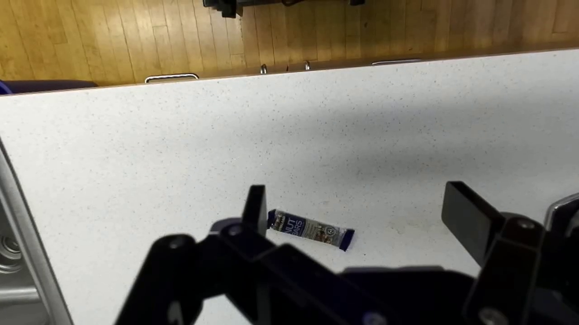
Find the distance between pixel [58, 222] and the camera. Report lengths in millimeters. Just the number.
608

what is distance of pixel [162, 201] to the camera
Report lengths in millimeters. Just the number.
592

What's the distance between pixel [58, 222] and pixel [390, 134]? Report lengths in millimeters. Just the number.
618

